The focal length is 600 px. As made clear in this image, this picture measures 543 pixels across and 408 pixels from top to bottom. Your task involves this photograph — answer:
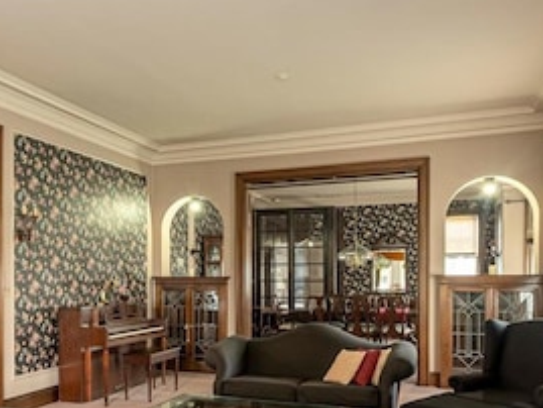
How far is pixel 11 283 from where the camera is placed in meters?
4.89

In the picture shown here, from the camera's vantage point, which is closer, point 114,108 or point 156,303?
point 114,108

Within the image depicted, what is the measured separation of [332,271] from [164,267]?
14.6 ft

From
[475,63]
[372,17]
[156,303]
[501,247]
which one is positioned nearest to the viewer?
[372,17]

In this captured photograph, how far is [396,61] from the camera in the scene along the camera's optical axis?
4.96 m

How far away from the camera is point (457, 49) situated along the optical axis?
15.7 feet

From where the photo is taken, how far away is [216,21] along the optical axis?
4046 millimetres

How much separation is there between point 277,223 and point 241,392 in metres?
7.02

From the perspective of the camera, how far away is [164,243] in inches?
296

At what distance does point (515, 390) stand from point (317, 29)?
276cm

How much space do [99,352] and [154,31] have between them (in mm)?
3096

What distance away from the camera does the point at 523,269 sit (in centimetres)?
913

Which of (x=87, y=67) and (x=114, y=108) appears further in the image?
(x=114, y=108)

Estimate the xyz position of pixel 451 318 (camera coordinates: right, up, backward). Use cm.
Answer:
(183, -123, -650)

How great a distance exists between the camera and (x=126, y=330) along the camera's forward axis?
5998 mm

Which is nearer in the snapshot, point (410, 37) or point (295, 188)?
point (410, 37)

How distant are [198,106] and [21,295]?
8.02 feet

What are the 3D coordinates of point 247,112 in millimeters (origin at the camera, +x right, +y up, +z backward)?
(-281, 881, -6153)

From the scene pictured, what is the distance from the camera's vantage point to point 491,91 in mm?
5910

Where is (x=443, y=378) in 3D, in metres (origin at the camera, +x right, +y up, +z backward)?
(1.76, -1.86, -6.43)

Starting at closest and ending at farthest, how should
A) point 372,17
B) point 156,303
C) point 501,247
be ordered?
1. point 372,17
2. point 156,303
3. point 501,247

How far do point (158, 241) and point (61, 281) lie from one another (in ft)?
6.42

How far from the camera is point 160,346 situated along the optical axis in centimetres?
680
